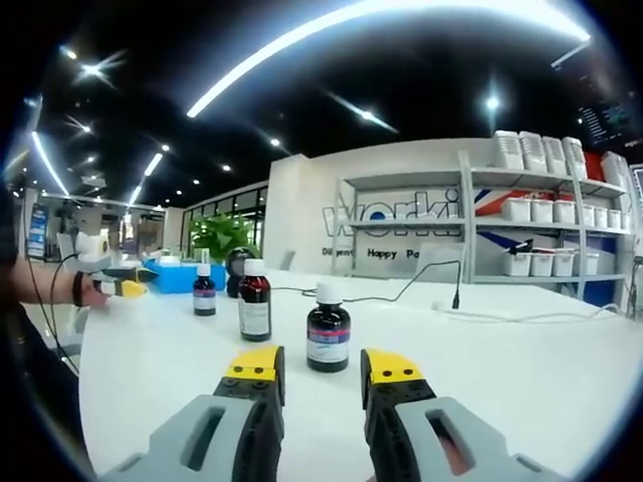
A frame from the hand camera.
Work out how far the point at <331, 220> is from the camera's viewpoint. Give it in meters.
3.15 metres.
Depth estimate for the point at <354, 179>, please. Give it in meters.
2.51 metres.
From where this photo was taken, how far away is the point at <418, 162> (meters)?
2.59 metres.
Is the distance from the camera to the point at <319, 313> smaller than the distance from the camera to the point at <317, 95>? Reply YES or NO.
YES.
the point at <401, 251> further than 6.6 metres from cam
Reply YES or NO.
NO.
Tell me if the point at <339, 407> is beyond 0.23 metres from the camera. Reply YES or NO.
NO.
Checking: how far is the point at <401, 251> from the point at <339, 407> (meters)?
2.65 metres.
Using depth, how far is the point at <317, 95> from the point at <319, 313> (meters)?
2.94 metres.
